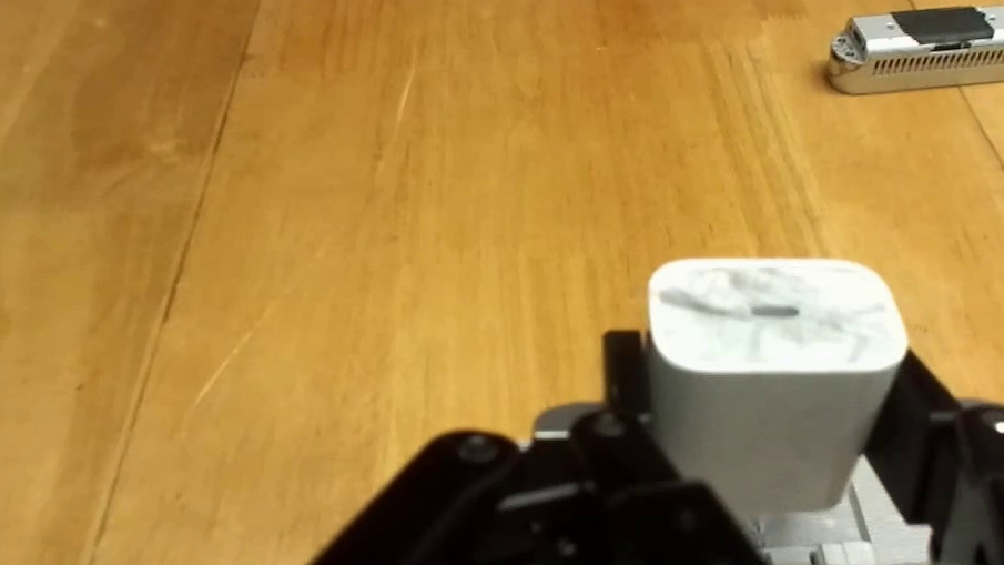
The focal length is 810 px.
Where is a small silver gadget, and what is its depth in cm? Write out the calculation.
Position in the image: (915, 49)
Edge pixels: (929, 9), (936, 86)
Size in the image = √((936 − 929)² + (86 − 9)²) = 77 px
Real size ≈ 3.1 cm
Distance from the camera = focal length × real size / size in the image = 810 × 3.1 / 77 = 32.6 cm
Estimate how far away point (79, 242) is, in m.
0.28
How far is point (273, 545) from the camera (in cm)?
22.1
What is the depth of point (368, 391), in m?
0.25
